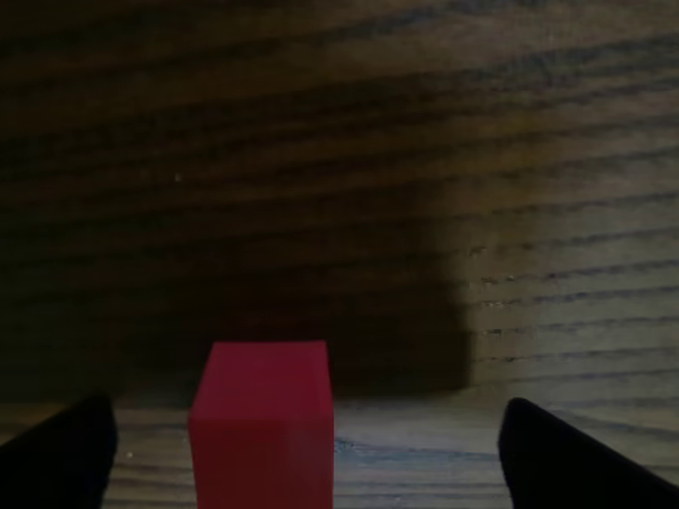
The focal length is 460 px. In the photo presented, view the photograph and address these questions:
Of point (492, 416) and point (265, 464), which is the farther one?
point (492, 416)

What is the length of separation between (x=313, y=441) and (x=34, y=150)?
7.8 centimetres

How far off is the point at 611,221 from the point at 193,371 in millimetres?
100

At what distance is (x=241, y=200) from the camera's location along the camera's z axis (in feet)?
0.306

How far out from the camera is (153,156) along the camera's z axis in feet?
0.292

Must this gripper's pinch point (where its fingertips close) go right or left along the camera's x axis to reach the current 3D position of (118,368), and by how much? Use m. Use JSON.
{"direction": "left", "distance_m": 0.044}

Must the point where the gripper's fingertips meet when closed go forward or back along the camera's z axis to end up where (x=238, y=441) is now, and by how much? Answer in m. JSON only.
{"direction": "back", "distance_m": 0.017}

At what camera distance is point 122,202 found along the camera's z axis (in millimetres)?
91

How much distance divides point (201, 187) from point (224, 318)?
30 mm

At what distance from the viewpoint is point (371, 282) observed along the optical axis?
10.2cm

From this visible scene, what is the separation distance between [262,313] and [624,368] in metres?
0.090

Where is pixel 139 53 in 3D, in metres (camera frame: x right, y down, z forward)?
(-0.038, -0.038, 0.084)

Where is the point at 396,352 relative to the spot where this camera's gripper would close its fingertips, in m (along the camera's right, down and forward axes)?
(0.021, -0.013, 0.012)

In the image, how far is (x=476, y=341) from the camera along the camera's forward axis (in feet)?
0.361

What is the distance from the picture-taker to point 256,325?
0.338ft

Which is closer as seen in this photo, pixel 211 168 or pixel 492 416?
pixel 211 168

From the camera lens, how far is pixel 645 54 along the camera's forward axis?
9.5 cm

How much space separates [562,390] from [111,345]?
0.110m

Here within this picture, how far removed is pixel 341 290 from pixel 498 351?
1.66 inches

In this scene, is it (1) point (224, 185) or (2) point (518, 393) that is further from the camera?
(2) point (518, 393)

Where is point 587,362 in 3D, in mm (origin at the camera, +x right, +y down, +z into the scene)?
(60, 26, 116)

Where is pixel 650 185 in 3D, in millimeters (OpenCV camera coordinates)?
(66, -15, 103)

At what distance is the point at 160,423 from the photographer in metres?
0.111

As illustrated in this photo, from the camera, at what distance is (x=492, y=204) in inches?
3.99

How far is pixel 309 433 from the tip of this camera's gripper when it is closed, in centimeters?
1.7
